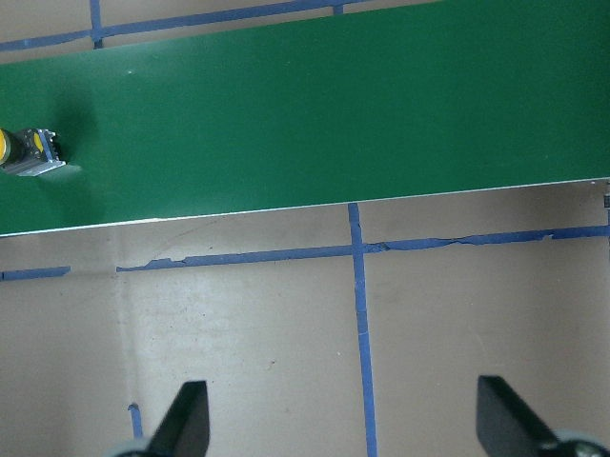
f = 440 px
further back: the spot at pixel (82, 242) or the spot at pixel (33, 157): spot at pixel (82, 242)
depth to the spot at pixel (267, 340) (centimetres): 45
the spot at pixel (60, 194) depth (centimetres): 39
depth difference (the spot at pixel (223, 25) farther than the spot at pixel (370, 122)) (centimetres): 7
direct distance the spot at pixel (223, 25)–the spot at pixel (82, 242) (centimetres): 26
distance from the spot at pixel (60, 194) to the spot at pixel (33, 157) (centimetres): 4
